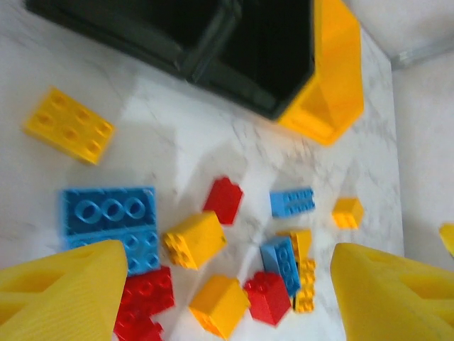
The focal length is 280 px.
Taking the yellow lego at [62, 122] as the reference point, is the blue lego at [277, 251] to the right or to the left in the picture? Right
Across the image, toward the yellow lego at [62, 122], which way does the red lego at [225, 195] need to go? Left or right? Left
The red lego at [225, 195] is where the yellow lego at [62, 122] needs to go. Does it have to move closer to the camera or farther from the camera? Farther
With respect to the picture, does the blue lego at [277, 251] head down or up to reach the red lego at [225, 195]? Up
